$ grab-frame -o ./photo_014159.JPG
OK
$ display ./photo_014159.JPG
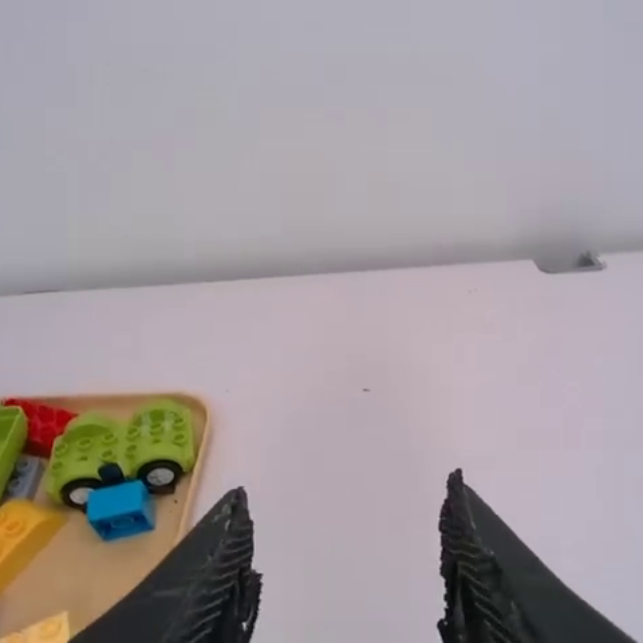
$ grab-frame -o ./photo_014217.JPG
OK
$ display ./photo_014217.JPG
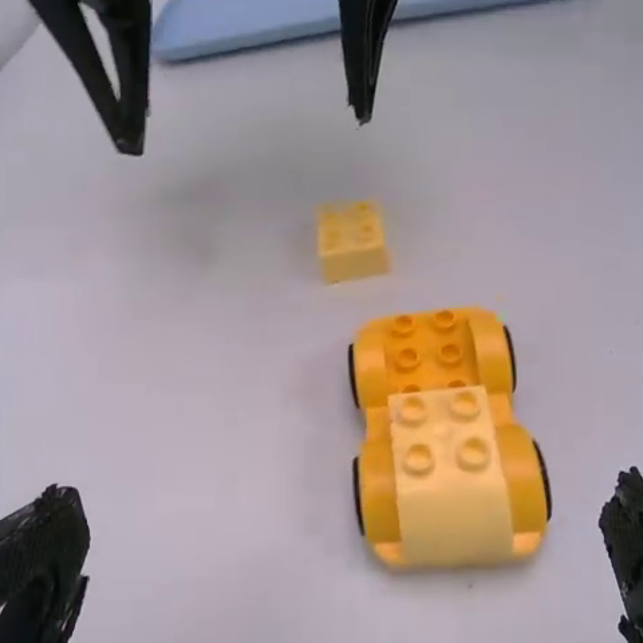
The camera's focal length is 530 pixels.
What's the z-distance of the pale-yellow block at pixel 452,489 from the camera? 6.0 inches
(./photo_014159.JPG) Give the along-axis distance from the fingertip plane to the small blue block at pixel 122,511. 6.3 inches
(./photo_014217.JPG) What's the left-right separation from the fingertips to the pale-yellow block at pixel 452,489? 1.3 inches right
